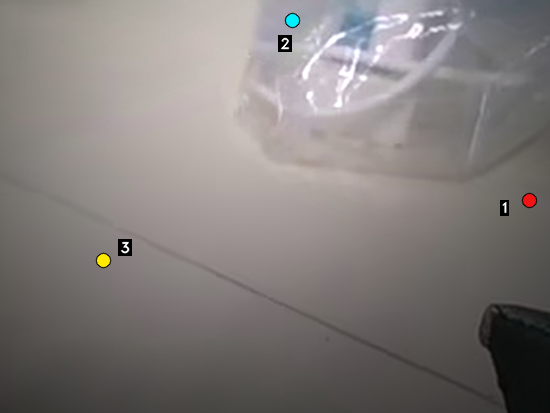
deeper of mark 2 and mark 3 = mark 2
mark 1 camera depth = 40.8cm
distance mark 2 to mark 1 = 16.5cm
